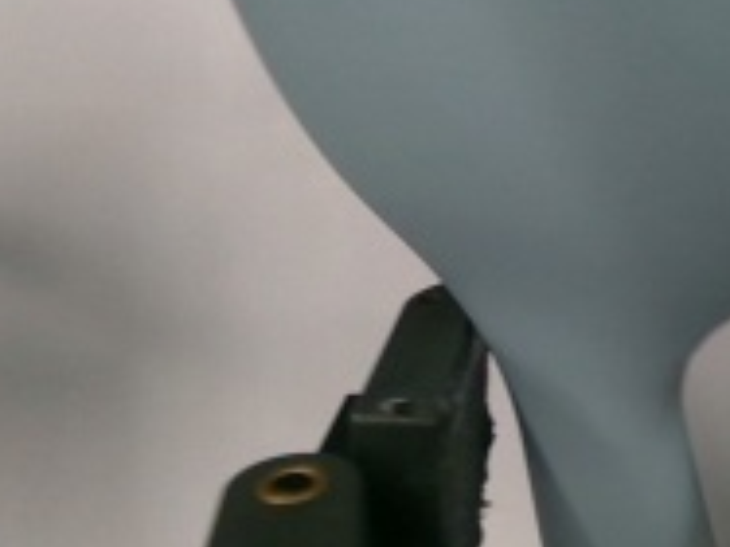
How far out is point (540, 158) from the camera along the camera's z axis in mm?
70

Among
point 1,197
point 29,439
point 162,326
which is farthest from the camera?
point 1,197

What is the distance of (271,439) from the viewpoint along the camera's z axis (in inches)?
10.75

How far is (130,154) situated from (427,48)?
31.7 centimetres

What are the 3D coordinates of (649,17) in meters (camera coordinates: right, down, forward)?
(0.021, -0.019, 0.060)

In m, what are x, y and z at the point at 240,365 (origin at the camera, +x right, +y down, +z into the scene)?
(-0.039, 0.030, 0.293)

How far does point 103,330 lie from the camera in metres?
0.31

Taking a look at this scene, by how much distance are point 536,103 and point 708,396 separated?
0.22 meters

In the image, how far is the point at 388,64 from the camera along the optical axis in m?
0.07

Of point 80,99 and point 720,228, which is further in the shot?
point 80,99

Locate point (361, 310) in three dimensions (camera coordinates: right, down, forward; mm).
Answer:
(0, 13, 299)

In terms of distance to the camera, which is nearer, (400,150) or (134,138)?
(400,150)

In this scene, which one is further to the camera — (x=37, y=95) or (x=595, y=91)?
(x=37, y=95)

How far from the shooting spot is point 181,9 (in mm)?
431

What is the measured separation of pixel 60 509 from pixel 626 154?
0.24 m

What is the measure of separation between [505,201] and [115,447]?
0.23 metres

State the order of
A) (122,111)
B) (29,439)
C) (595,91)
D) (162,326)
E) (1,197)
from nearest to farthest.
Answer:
1. (595,91)
2. (29,439)
3. (162,326)
4. (1,197)
5. (122,111)

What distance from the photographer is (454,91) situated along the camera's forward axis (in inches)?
2.70

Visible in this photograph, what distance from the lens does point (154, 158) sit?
36.5 cm

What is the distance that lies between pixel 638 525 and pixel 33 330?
0.27 meters

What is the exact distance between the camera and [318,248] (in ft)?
1.05

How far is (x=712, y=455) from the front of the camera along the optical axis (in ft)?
0.80
